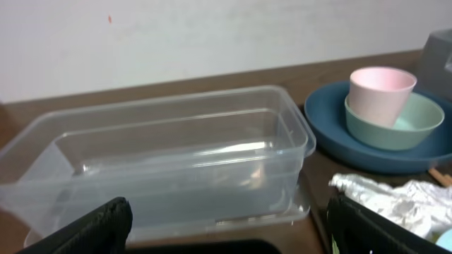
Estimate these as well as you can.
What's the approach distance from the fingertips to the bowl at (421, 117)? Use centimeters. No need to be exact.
approx. 22 cm
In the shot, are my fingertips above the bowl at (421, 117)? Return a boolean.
false
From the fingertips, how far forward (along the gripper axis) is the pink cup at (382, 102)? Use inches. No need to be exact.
approx. 8 in
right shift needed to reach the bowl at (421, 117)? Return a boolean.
true
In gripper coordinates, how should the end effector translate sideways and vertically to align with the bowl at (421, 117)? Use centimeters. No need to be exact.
right by 27 cm / down by 6 cm
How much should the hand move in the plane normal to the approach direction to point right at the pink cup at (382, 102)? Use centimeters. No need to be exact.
right by 20 cm / down by 3 cm
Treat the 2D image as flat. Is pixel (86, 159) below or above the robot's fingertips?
above
